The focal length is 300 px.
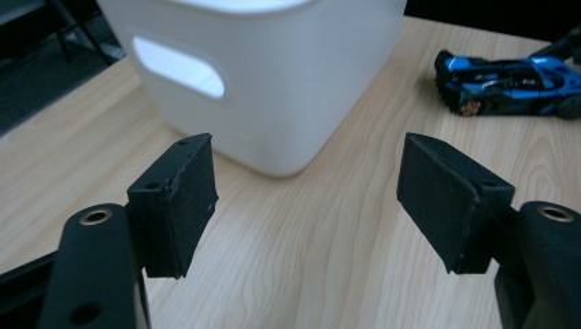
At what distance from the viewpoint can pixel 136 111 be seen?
0.323 metres

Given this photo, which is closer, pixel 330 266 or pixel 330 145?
pixel 330 266

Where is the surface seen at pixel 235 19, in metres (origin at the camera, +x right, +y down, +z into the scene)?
(-0.028, -0.074, 0.150)

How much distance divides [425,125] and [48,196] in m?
0.351

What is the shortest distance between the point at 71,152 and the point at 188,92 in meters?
0.153

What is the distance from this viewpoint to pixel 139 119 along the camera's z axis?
12.39 inches

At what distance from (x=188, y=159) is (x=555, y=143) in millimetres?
324

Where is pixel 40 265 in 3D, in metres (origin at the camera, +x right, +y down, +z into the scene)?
(-0.052, 0.021, 0.061)

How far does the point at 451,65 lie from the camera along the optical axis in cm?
29.3

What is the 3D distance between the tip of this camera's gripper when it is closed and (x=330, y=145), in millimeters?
174

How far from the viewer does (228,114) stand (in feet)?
0.717

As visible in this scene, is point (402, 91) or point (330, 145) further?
point (402, 91)

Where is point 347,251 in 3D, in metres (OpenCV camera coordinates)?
(0.041, 0.062, 0.213)

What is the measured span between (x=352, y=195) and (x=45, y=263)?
20.8cm

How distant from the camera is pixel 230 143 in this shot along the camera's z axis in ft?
0.810

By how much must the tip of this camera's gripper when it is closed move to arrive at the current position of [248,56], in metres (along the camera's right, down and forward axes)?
(-0.028, -0.056, 0.059)

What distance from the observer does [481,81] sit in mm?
281

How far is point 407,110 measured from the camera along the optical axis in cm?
30.3

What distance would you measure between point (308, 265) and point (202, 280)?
7.3 cm

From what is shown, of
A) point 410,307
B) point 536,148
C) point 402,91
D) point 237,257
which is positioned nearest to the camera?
point 410,307

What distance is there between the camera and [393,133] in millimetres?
283

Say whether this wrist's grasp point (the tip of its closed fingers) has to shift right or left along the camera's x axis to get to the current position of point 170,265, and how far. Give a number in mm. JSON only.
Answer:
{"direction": "left", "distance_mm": 36}

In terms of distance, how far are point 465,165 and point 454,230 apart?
19 mm

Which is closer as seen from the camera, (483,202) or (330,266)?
(483,202)

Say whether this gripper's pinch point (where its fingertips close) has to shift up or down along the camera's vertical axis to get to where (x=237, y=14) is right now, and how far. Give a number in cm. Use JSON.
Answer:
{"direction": "up", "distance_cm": 7.0}

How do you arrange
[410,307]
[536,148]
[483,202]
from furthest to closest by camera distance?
[536,148]
[410,307]
[483,202]

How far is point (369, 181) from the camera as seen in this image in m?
0.250
